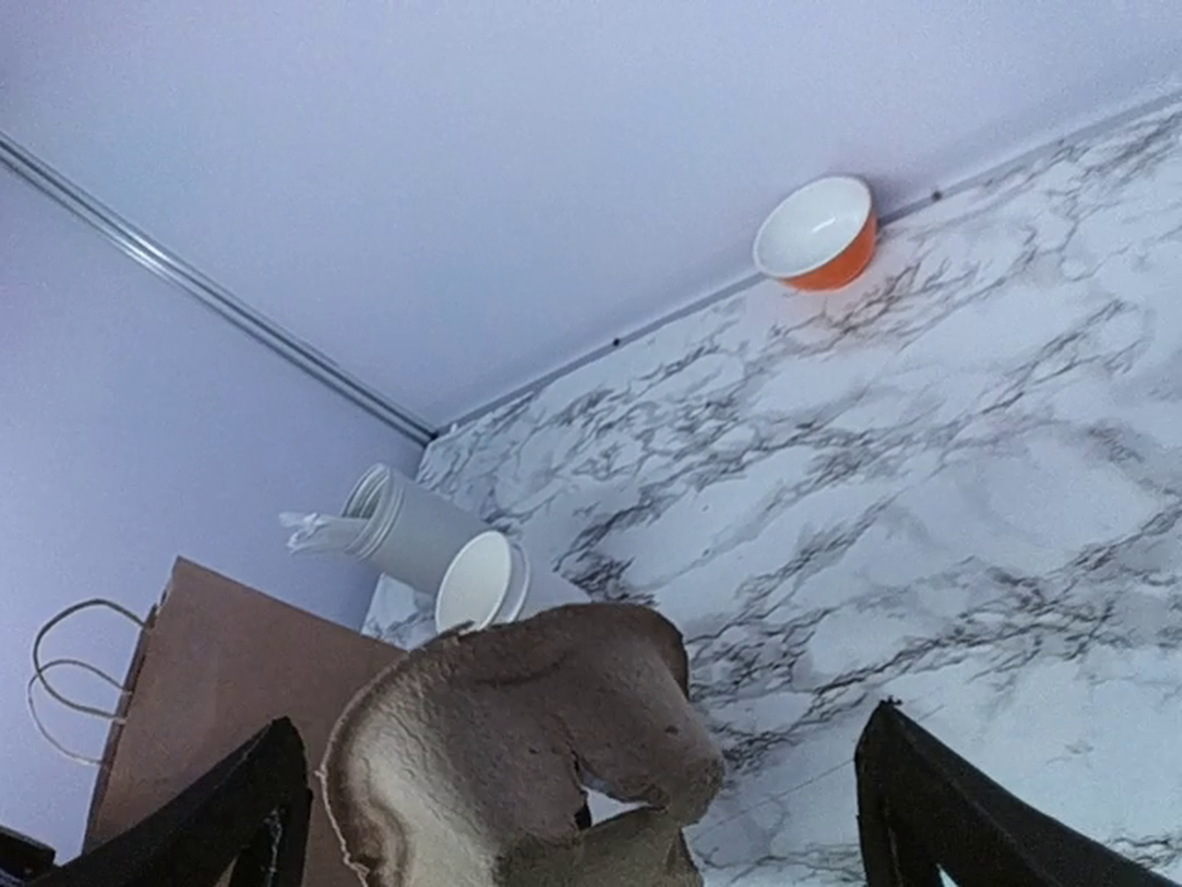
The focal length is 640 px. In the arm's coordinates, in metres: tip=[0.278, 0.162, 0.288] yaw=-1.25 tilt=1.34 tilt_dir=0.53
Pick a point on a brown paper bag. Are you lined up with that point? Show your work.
Brown paper bag: at (187, 706)
Where the gripper would land, going straight down: (956, 834)
Offset right in the image ≈ -0.398 m
Offset up in the image ≈ 0.105 m
Image right, in the arm's axes = (cos(yaw), sin(yaw)) = (cos(-1.25), sin(-1.25)) = (0.315, -0.949)
Image up, in the arm's axes = (-sin(yaw), cos(yaw)) = (0.949, 0.315)
Move = offset right · image right + offset up · image up = -0.398 · (0.315, -0.949) + 0.105 · (0.949, 0.315) = (-0.026, 0.411) m
Goal = tip + move = (0.278, 0.162) + (-0.026, 0.411) = (0.252, 0.573) m
Length of the move = √((-0.026)² + 0.411²) = 0.412 m
Lined up (within 0.02 m)? 0.412 ≥ 0.02, so no
